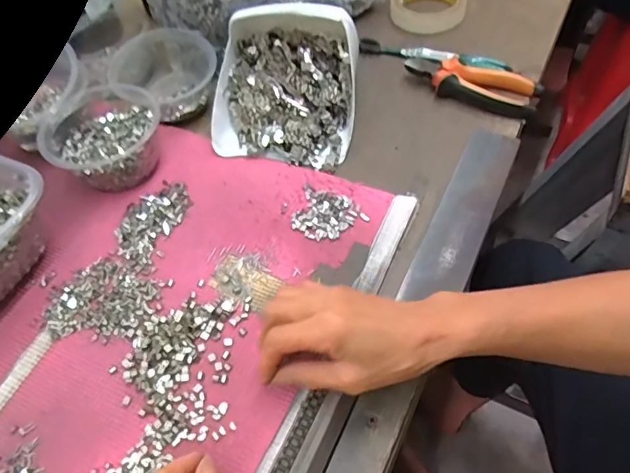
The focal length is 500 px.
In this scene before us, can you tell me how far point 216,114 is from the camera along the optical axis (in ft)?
1.791

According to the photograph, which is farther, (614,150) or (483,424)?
(483,424)

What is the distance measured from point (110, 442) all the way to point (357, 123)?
387mm

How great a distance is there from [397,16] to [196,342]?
0.500 meters

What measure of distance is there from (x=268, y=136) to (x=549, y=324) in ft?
1.055

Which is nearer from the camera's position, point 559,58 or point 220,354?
point 220,354

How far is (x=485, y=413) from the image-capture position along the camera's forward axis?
3.320 ft

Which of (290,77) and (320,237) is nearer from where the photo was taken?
(320,237)

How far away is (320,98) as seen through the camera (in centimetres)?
53.0

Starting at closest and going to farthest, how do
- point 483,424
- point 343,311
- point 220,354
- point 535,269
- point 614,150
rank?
point 343,311 < point 220,354 < point 535,269 < point 614,150 < point 483,424

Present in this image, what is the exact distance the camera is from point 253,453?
0.358 meters

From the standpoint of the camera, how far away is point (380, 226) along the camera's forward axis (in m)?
0.461

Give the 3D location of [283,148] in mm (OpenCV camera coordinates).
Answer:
(-33, -92, 521)

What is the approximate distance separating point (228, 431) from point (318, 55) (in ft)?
1.337

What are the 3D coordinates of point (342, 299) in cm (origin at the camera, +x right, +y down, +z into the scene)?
(1.8, 4.2, 33.4)

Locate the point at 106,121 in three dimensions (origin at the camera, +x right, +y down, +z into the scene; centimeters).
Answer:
(-22.2, -12.2, 52.6)

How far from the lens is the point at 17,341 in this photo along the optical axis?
1.391 feet

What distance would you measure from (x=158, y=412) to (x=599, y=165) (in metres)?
0.790

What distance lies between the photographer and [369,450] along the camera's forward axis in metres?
0.360

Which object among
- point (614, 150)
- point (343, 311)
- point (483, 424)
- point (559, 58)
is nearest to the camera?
point (343, 311)

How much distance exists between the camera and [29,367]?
40.9 cm

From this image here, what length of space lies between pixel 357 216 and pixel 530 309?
179 millimetres

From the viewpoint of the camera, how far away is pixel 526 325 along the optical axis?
328mm
